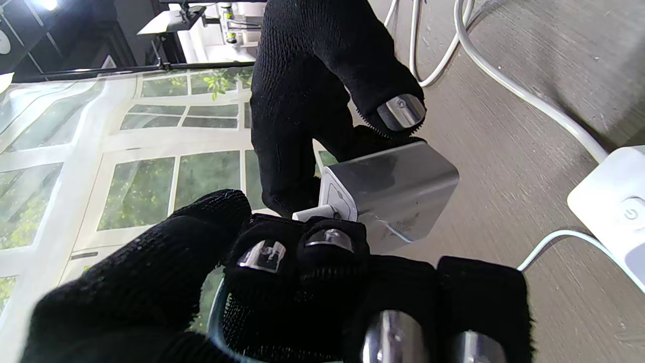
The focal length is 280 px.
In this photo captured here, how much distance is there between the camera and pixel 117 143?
66.9 cm

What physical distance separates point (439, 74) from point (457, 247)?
0.685 ft

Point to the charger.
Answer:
(398, 194)

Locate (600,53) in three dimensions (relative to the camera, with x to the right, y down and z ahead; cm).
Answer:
(18.0, -8.7, 16.9)

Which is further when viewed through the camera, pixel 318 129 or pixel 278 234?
pixel 318 129

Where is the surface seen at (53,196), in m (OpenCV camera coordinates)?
(-0.561, 0.007, 0.583)

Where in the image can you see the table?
[508, 136]

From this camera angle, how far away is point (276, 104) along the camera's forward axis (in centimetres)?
15.2

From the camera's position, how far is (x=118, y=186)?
1.985 feet

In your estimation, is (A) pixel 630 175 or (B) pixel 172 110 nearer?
(A) pixel 630 175

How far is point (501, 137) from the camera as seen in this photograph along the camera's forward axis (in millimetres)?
253

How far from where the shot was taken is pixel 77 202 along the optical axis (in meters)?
0.577

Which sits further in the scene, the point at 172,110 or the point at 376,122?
the point at 172,110

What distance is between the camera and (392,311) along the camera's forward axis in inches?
2.19

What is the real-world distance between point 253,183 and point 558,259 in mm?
547

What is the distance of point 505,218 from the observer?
256 mm

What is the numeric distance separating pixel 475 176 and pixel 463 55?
129 millimetres

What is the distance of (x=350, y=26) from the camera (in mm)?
97

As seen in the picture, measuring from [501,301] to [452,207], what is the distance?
0.299 metres
